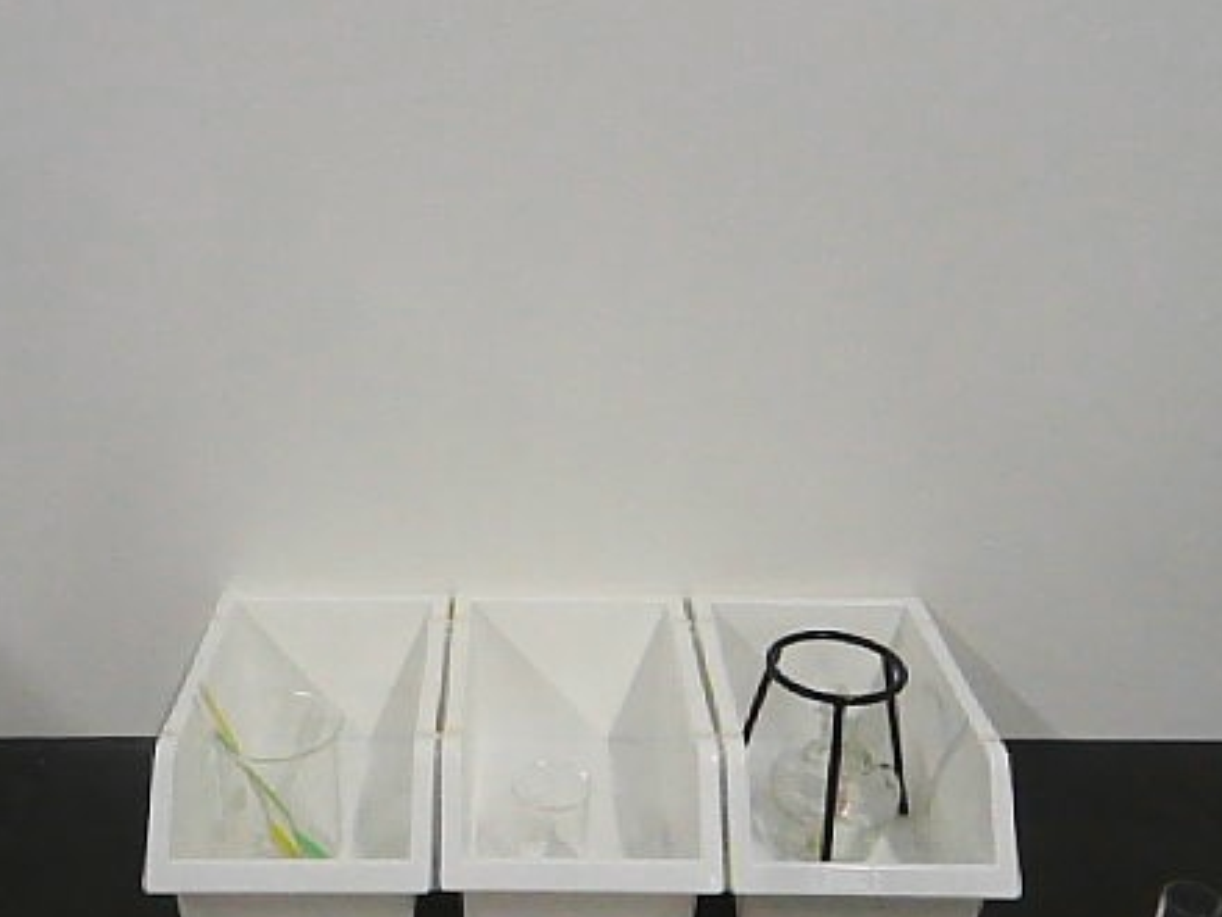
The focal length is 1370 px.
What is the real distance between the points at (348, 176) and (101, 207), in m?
0.150
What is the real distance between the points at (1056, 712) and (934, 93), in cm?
43.6
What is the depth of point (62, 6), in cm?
77.6
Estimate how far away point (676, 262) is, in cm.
83.1
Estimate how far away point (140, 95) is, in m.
0.794
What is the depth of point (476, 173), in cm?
81.0
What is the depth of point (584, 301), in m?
0.840
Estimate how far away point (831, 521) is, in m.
0.893
